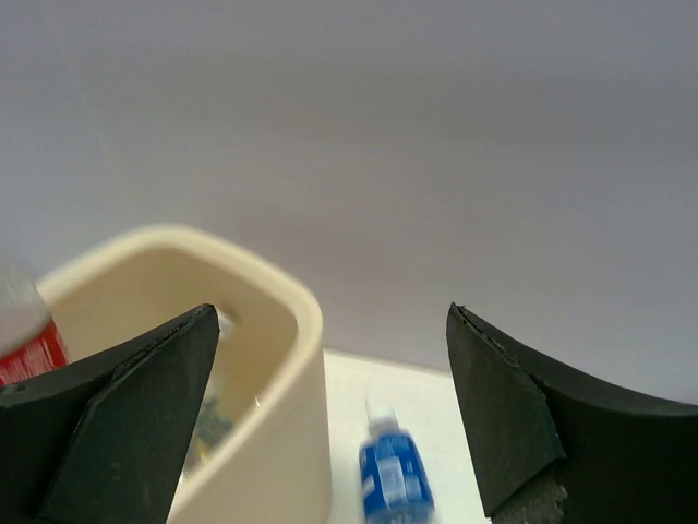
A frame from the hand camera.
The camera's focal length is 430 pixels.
Point (422, 332) sits 20 in from the camera.
Point (154, 246) is at a depth of 13 in.
Of point (82, 403) and point (482, 312), the shallower in depth is point (82, 403).
Point (498, 258) sits 16 in from the camera.
The distance between the lens and point (522, 242) is 16 in.
Point (220, 48) and point (482, 312) are 14 in apart.
From the lens, point (220, 48) is about 14 in away.
The 3D distance between point (522, 242) and point (422, 332) comes to 7 in.
